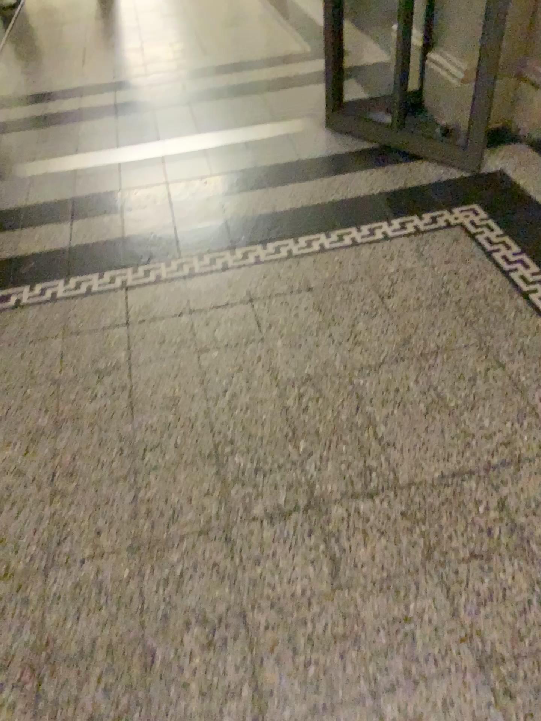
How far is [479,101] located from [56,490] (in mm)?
2225

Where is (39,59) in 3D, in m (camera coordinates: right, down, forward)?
(-1.60, -2.05, 4.18)

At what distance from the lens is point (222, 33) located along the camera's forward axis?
4184 mm

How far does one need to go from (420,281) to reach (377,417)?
61 cm

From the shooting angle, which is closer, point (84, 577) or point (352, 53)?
point (84, 577)

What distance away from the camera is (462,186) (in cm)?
238

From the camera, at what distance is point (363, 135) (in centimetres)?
279

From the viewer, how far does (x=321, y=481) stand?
1.41m

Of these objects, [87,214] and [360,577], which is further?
[87,214]

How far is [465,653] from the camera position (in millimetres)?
1101

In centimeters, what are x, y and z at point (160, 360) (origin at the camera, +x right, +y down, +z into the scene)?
(-32, 2, 176)

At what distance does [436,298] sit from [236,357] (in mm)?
657

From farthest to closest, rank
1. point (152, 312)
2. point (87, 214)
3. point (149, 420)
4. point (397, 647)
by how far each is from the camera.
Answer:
point (87, 214) → point (152, 312) → point (149, 420) → point (397, 647)

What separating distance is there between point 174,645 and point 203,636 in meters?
0.06

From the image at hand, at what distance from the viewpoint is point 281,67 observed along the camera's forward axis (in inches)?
142

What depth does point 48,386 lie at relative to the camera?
5.64ft

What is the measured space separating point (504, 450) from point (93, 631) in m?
0.99

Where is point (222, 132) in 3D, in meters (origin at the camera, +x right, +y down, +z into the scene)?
(-0.23, -1.10, 2.98)

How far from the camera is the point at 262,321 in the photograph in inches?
72.8

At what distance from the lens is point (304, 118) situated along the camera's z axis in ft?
9.92

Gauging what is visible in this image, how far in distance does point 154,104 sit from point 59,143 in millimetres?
622

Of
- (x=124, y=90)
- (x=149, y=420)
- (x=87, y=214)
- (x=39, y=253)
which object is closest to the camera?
(x=149, y=420)

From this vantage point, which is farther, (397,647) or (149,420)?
(149,420)
